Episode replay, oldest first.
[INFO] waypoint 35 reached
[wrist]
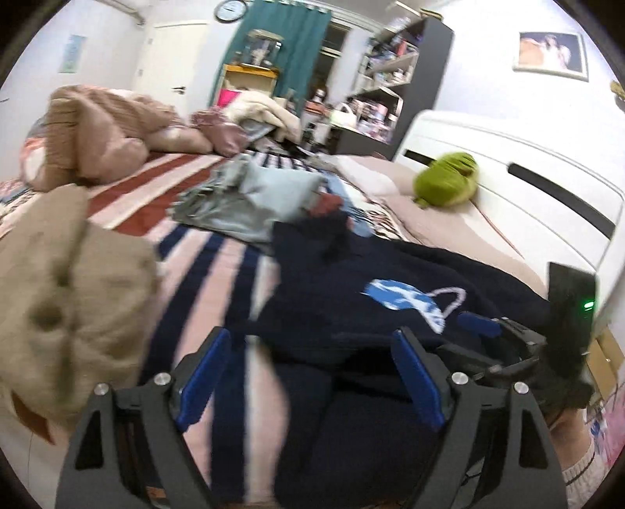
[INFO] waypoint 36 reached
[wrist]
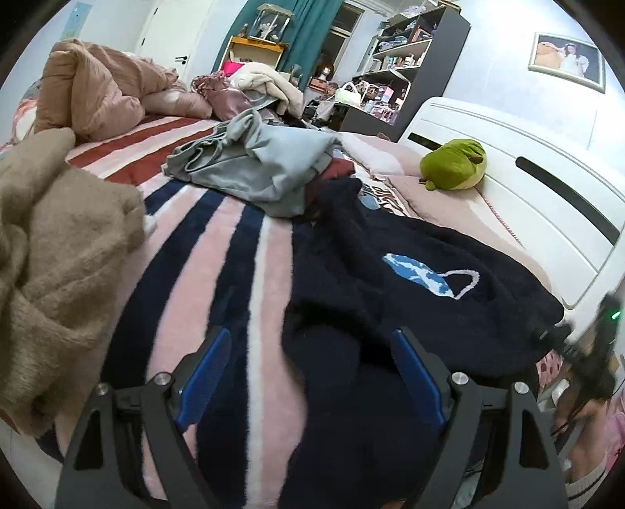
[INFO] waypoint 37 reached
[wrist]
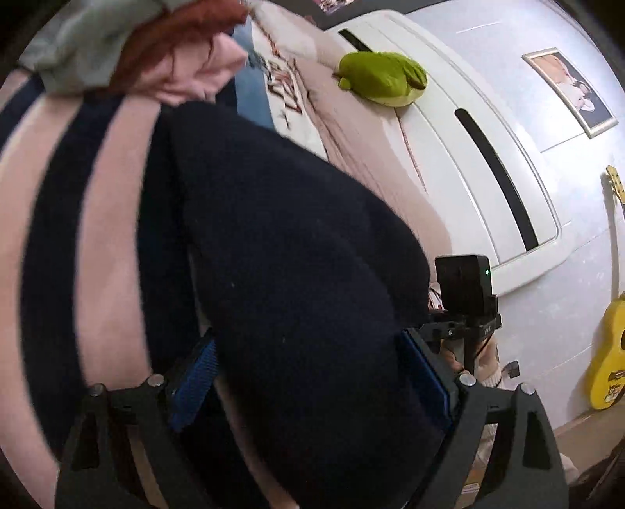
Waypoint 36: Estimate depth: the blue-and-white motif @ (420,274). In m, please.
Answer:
0.351
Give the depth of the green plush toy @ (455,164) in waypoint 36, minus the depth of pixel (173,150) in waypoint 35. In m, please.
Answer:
-0.146
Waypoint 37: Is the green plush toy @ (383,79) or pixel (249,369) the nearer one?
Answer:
pixel (249,369)
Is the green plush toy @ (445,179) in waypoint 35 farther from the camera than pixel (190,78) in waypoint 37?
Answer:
Yes
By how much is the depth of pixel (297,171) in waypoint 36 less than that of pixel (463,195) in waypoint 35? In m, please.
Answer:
0.415
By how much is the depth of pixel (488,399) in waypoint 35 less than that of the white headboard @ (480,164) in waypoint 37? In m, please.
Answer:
0.520
